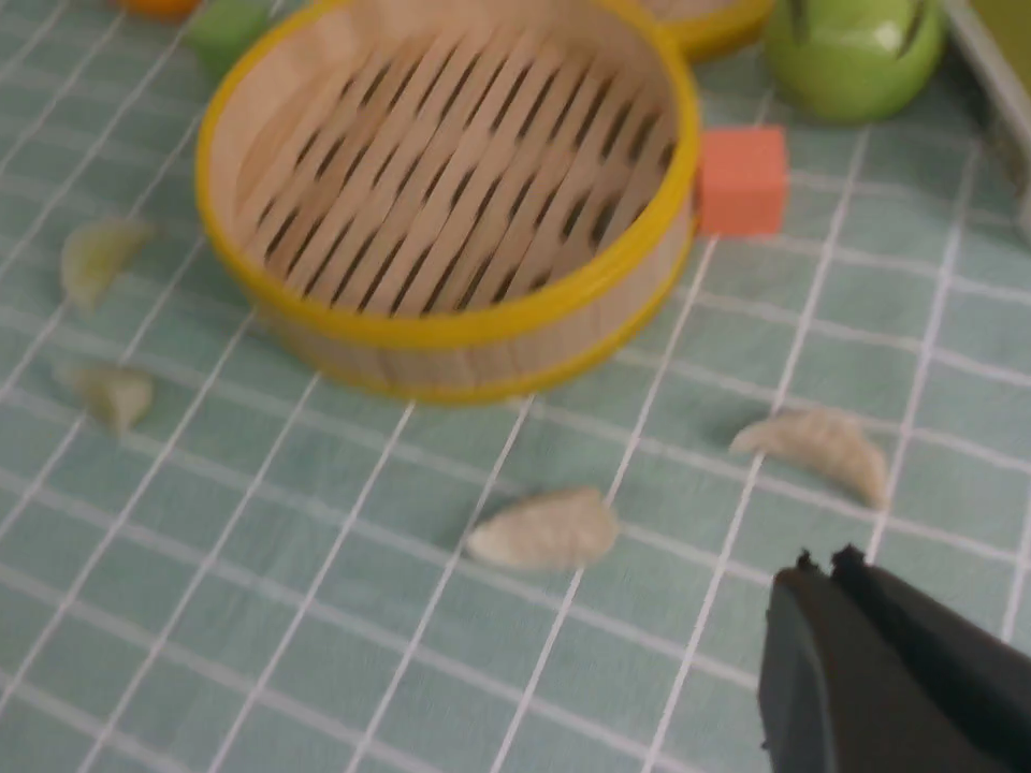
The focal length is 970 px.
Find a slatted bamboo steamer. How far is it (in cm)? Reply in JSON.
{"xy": [447, 148], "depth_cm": 47.2}
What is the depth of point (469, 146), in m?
0.47
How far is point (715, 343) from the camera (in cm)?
42.4
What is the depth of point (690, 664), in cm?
36.0
